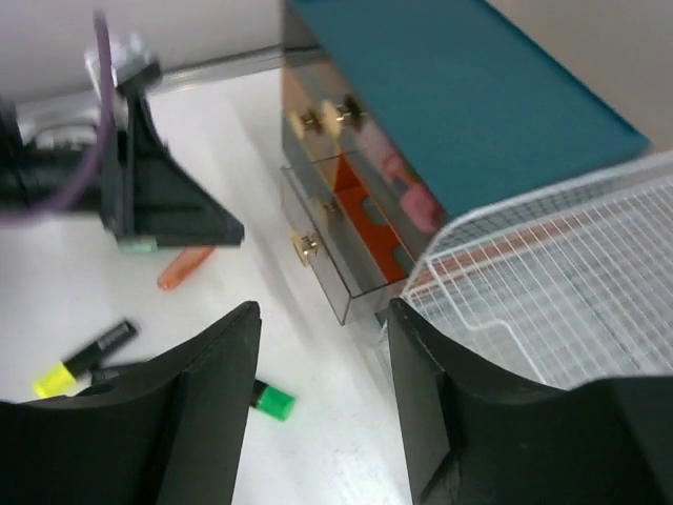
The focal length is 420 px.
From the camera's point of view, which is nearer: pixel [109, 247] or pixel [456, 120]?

pixel [456, 120]

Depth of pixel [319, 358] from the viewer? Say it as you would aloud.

forty-seven centimetres

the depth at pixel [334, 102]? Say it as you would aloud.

forty-one centimetres

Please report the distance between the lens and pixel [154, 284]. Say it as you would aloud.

forty-nine centimetres

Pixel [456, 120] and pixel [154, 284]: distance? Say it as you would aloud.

thirty-eight centimetres

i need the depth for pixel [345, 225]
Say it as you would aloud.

forty-nine centimetres

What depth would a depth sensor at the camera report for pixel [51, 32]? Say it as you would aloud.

sixty-five centimetres

